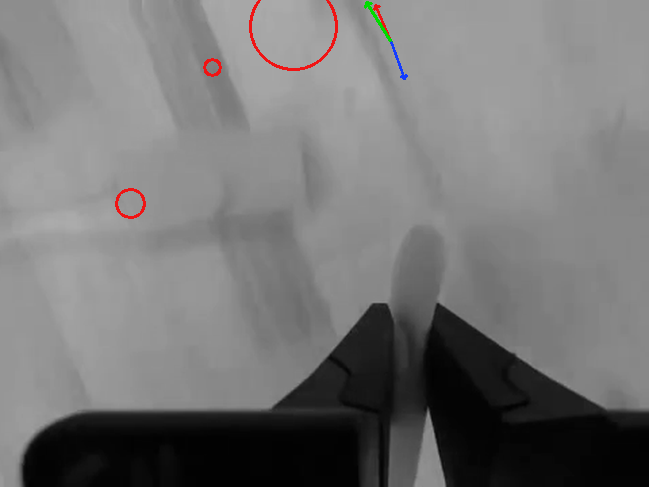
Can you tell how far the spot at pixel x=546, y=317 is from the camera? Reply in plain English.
5.0 inches from the camera.
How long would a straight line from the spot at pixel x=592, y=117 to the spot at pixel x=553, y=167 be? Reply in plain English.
Estimated: 0.7 inches.
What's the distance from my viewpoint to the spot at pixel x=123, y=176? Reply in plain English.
The depth is 6.1 inches.
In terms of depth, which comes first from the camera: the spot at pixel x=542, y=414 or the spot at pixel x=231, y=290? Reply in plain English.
The spot at pixel x=542, y=414 is closer to the camera.
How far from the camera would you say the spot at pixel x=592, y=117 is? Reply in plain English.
Maybe 4.7 inches.
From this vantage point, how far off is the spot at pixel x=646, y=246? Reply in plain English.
Its depth is about 4.7 inches.
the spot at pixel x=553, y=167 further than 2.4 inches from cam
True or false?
True
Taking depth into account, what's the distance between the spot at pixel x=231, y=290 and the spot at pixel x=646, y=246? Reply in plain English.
It's about 5.0 inches.
